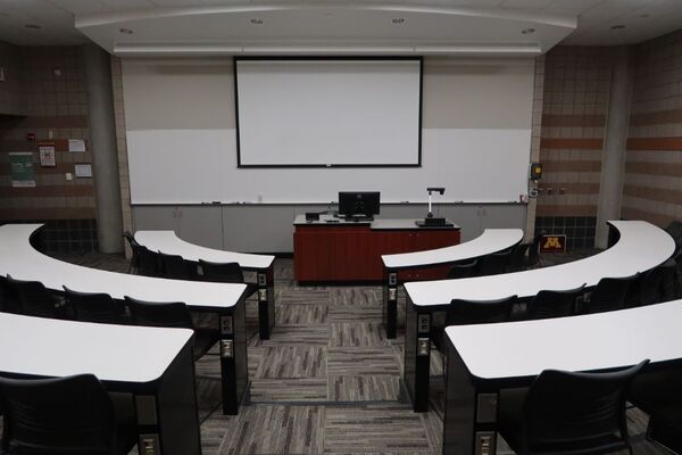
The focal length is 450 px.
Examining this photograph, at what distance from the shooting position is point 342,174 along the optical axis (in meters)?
7.03

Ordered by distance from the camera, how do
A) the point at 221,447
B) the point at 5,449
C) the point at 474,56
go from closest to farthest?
the point at 5,449 → the point at 221,447 → the point at 474,56

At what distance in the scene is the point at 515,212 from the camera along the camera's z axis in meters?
7.07

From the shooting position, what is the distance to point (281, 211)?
6.99 meters

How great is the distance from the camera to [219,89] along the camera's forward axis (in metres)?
6.80

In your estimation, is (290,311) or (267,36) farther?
(267,36)

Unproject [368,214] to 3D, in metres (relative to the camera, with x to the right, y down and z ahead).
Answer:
(0.36, -0.17, 5.86)

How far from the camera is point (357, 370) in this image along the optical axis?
348 centimetres

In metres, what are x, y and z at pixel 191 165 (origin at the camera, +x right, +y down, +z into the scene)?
(-2.33, -0.96, 6.97)

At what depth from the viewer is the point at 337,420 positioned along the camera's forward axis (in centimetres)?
280

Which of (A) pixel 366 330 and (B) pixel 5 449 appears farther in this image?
(A) pixel 366 330

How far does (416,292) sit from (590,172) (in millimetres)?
6130

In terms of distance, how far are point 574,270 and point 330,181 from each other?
13.8ft

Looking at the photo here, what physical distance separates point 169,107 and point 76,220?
2527 mm

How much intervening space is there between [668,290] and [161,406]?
4190 mm

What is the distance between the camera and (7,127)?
23.3ft

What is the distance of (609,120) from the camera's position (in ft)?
24.1

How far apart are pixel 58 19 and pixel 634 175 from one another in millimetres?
8549

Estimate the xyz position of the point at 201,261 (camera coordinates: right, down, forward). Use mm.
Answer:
(-1203, 290, 3869)

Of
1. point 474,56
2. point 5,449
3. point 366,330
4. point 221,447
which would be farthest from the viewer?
point 474,56

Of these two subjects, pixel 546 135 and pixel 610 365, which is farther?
pixel 546 135

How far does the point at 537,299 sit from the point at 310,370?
68.7 inches

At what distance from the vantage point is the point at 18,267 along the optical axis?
3572mm
